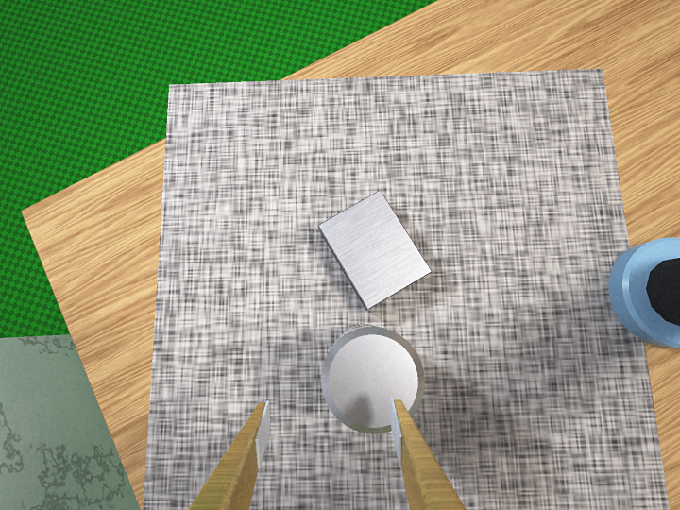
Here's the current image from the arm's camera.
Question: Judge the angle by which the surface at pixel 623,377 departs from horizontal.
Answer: 0 degrees

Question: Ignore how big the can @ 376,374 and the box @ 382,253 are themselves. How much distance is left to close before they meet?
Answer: 1.1 cm

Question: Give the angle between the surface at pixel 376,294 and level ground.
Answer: 0 degrees

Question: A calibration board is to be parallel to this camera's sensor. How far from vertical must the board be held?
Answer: 80 degrees

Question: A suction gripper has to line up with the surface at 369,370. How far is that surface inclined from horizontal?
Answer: 0 degrees

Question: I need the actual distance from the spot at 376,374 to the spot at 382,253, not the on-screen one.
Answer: 12.9 cm

